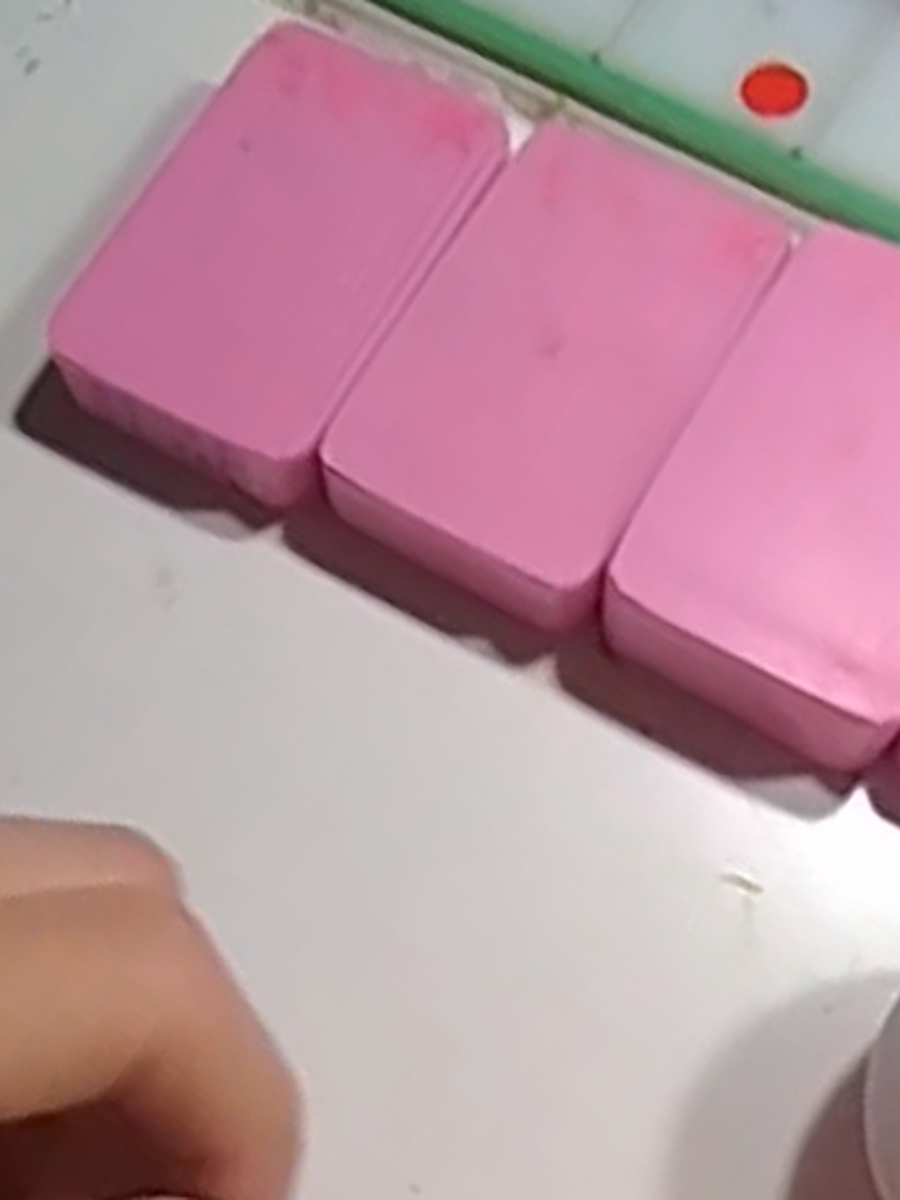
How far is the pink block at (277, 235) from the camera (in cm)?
27.7
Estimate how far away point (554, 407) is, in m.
0.259
